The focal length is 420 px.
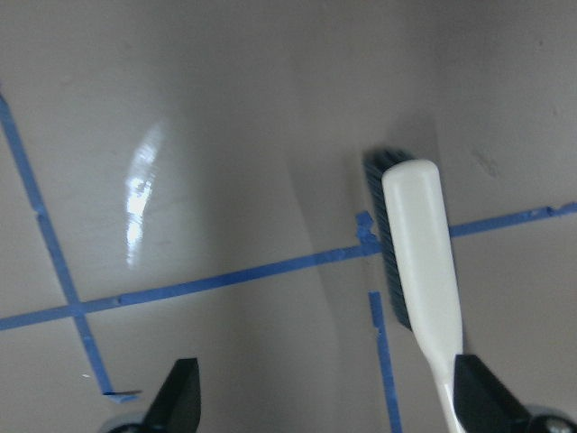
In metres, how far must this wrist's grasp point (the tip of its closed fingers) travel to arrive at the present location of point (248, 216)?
0.191

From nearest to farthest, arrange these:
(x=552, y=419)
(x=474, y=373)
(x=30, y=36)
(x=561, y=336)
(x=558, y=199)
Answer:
(x=552, y=419) < (x=474, y=373) < (x=30, y=36) < (x=558, y=199) < (x=561, y=336)

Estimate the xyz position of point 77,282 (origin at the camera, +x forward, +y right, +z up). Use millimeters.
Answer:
(344, -175, -53)

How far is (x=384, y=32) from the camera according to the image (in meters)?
0.307

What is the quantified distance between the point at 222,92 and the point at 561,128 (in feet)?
0.865

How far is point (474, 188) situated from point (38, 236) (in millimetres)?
350

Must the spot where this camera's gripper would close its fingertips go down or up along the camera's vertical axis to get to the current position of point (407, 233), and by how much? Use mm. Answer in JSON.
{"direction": "up", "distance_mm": 47}

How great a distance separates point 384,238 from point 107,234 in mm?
223

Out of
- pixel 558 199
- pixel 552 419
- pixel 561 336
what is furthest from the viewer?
pixel 561 336

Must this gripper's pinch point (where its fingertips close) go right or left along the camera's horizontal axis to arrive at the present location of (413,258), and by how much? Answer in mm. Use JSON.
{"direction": "right", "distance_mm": 75}

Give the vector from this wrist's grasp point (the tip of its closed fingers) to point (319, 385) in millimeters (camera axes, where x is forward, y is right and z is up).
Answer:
(211, 13, -91)

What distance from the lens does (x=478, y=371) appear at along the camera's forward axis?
0.132 metres

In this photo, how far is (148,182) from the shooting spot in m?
0.326

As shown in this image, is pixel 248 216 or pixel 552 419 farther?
pixel 248 216

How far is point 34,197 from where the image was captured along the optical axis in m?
0.325

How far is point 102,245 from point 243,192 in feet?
0.402

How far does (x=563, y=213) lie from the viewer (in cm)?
34.1

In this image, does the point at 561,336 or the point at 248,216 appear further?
the point at 561,336

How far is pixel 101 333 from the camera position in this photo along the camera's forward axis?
1.160 feet

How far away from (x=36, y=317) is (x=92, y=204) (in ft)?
0.364

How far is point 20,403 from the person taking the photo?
0.363 metres

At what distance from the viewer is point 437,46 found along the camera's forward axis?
0.310 metres

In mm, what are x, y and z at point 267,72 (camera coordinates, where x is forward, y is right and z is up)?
(310, -17, 108)

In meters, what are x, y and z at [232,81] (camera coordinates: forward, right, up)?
(0.311, -0.044, 0.101)

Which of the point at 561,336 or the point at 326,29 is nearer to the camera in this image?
the point at 326,29

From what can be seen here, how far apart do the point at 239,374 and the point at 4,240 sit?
0.729ft

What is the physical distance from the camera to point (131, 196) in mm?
328
